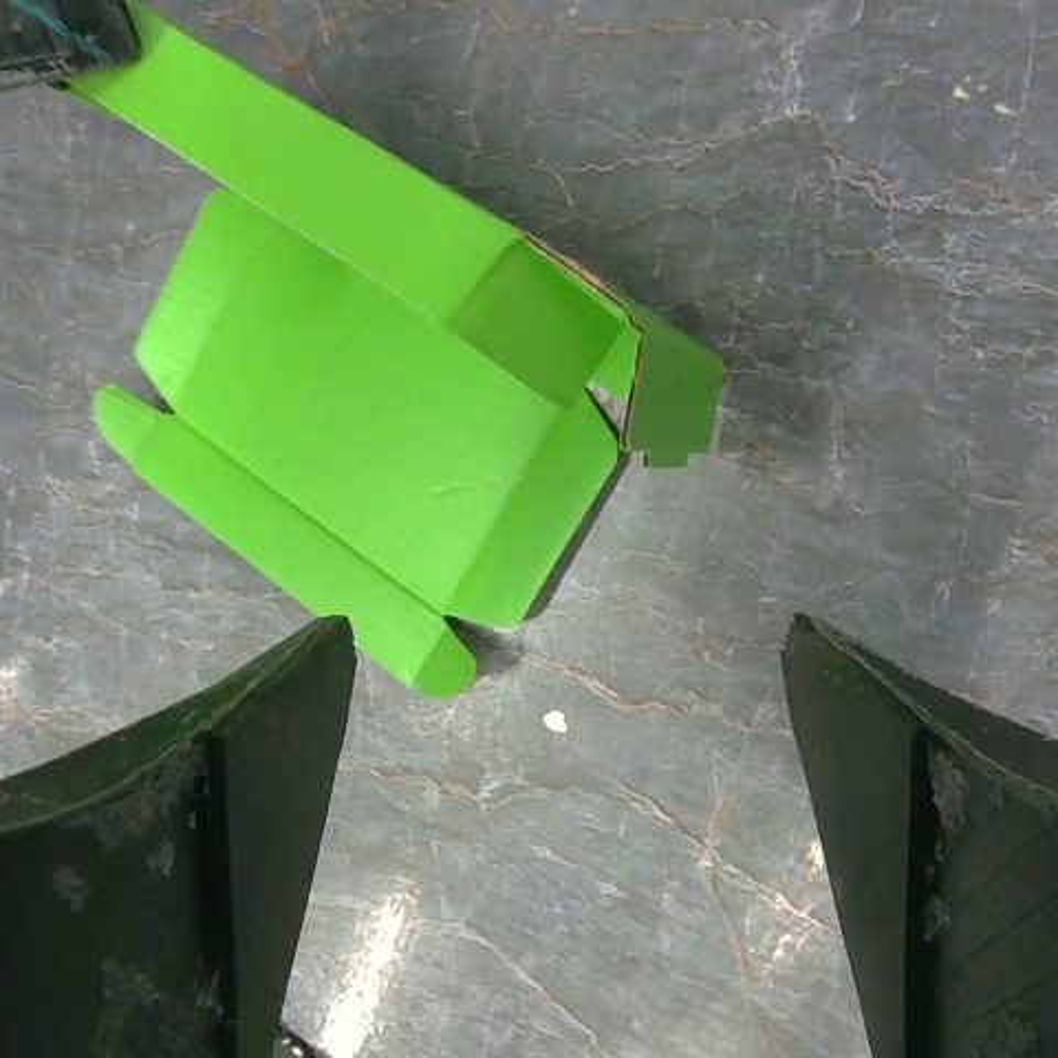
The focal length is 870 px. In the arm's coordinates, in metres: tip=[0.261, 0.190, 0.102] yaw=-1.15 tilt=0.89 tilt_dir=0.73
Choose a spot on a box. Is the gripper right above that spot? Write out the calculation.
Box: pixel (364, 422)
Spot straight below the gripper: (681, 580)
Offset right in the image ≈ -0.087 m
Offset up in the image ≈ 0.045 m
Image right, in the arm's axes = (cos(yaw), sin(yaw)) = (cos(-1.15), sin(-1.15)) = (0.408, -0.913)
Image up, in the arm's axes = (-sin(yaw), cos(yaw)) = (0.913, 0.408)
Move = offset right × image right + offset up × image up = -0.087 × (0.408, -0.913) + 0.045 × (0.913, 0.408) = (0.006, 0.098) m
Goal = tip + move = (0.261, 0.190) + (0.006, 0.098) = (0.267, 0.288) m
Distance to move = √(0.006² + 0.098²) = 0.098 m
Lined up (within 0.02 m)? 0.098 ≥ 0.02, so no
